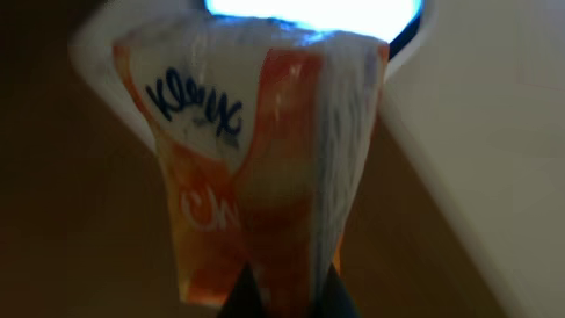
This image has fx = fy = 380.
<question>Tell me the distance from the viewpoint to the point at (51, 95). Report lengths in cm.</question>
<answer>The estimated depth of the point at (51, 95) from the camera is 16 centimetres.</answer>
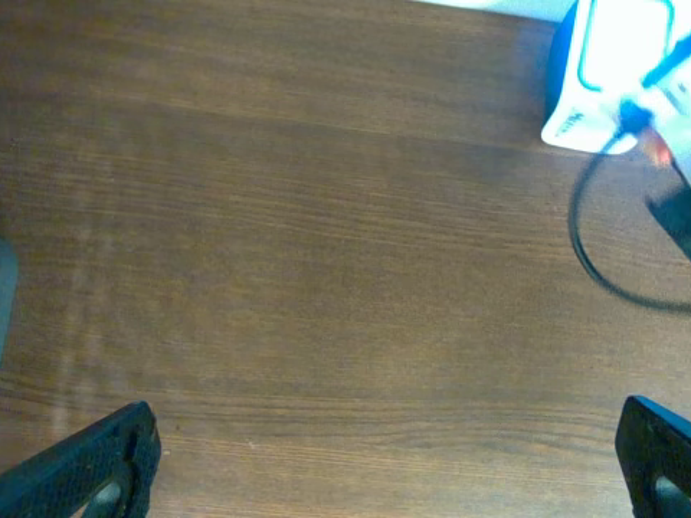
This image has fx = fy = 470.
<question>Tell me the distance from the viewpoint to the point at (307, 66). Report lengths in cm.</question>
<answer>The estimated depth of the point at (307, 66) from the camera is 45 centimetres.</answer>
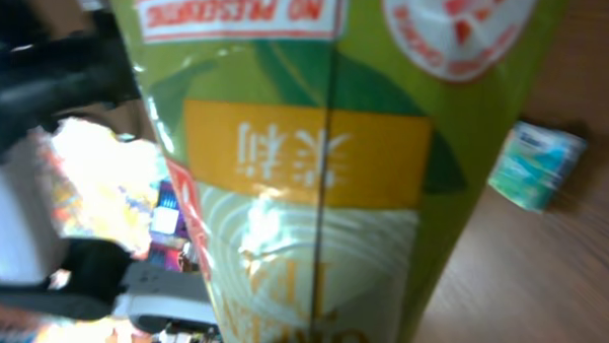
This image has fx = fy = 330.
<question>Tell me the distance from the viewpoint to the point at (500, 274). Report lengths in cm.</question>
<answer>The estimated depth of the point at (500, 274) from the camera is 33 centimetres.</answer>
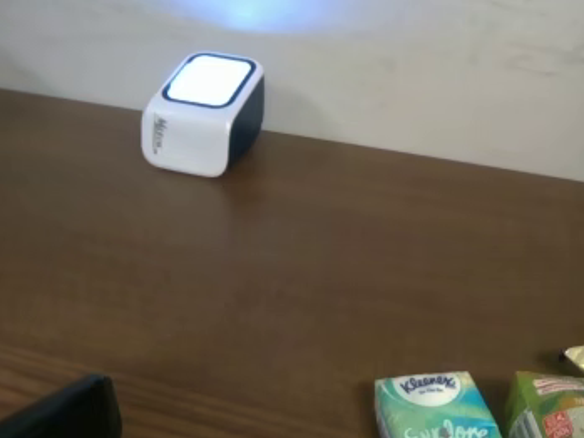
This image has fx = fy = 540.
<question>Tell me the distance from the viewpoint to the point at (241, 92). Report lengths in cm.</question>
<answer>The estimated depth of the point at (241, 92) from the camera is 55 centimetres.</answer>
